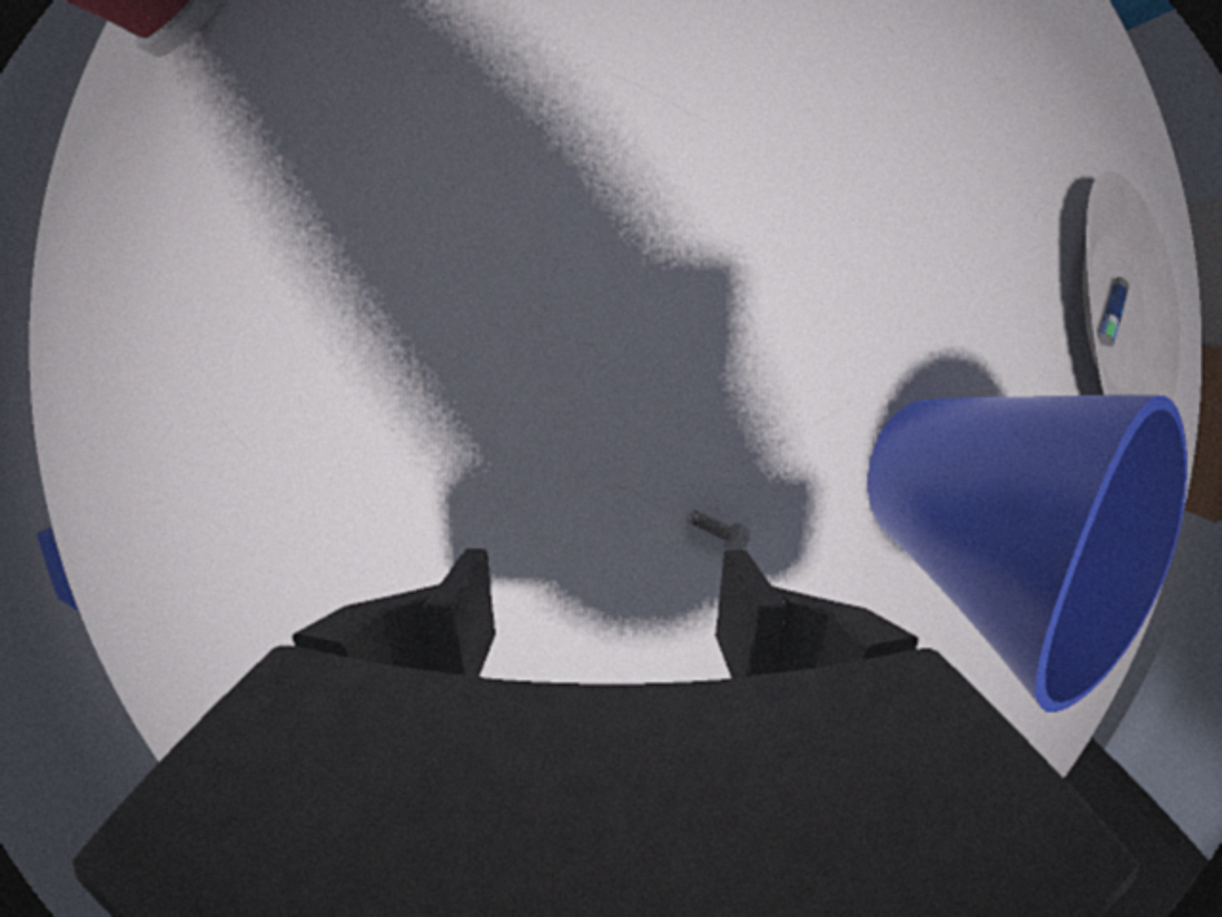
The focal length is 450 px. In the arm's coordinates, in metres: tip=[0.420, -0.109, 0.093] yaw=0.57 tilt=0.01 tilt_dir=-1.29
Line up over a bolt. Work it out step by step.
Bolt: pixel (728, 533)
Going straight down, the gripper lands at: (606, 545)
Offset right in the picture: about 0.040 m
Offset up in the picture: about 0.007 m
Picture right, in the arm's axes = (cos(yaw), sin(yaw)) = (cos(0.57), sin(0.57)) = (0.842, 0.540)
Picture up, in the arm's axes = (-sin(yaw), cos(yaw)) = (-0.540, 0.842)
Move = offset right * picture right + offset up * picture up = 0.040 * (0.842, 0.540) + 0.007 * (-0.540, 0.842) = (0.030, 0.027) m
New position = tip + move = (0.420, -0.109) + (0.030, 0.027) = (0.450, -0.082) m
Length of the move = sqrt(0.030^2 + 0.027^2) = 0.040 m
Lined up before moving (within 0.02 m)? 0.040 >= 0.02, so no
